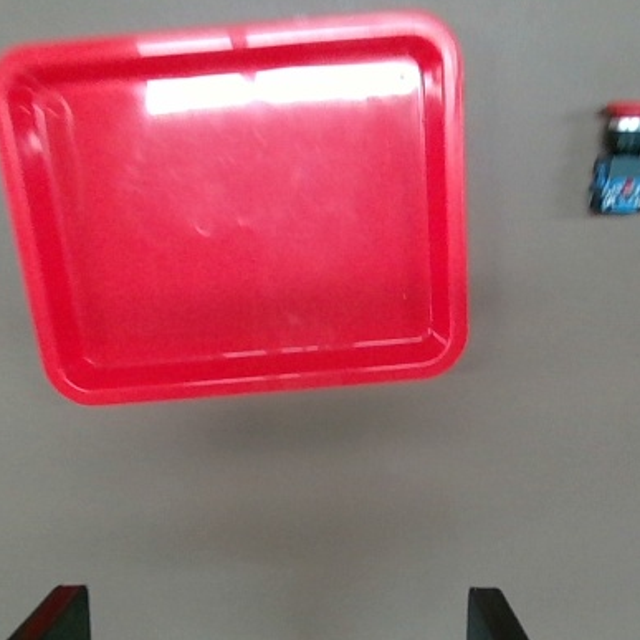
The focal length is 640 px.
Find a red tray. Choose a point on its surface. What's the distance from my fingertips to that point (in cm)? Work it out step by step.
Where the fingertips would meet: pixel (280, 601), depth ≈ 16.4 cm
Red tray: pixel (237, 195), depth ≈ 49.4 cm
Ahead = object depth − fingertip depth = 49.4 − 16.4 = 33.0 cm
Right of the fingertips ≈ -5.4 cm
Down from the fingertips ≈ -18.8 cm
Straight-line distance = √(ahead² + right² + down²) = √(33.0² + (-5.4)² + (-18.8)²) = 38.4 cm
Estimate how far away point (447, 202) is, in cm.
48.0
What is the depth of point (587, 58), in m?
0.471
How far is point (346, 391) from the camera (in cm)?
55.0
